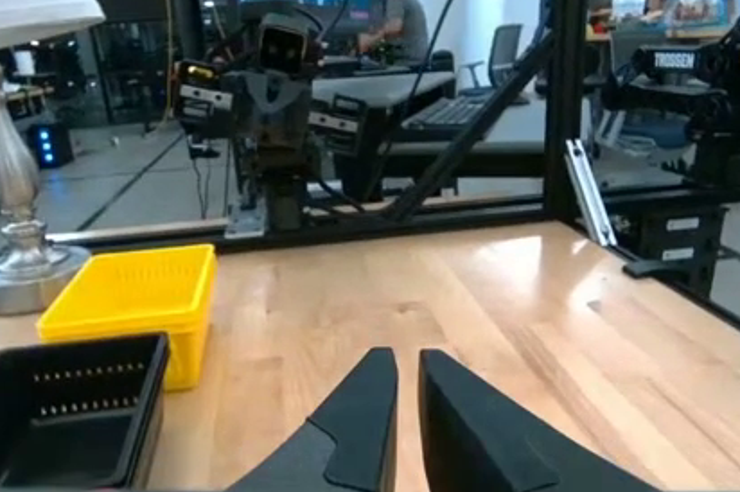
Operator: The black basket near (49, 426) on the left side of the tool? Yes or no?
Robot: yes
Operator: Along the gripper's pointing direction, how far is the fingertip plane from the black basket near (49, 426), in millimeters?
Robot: 239 millimeters
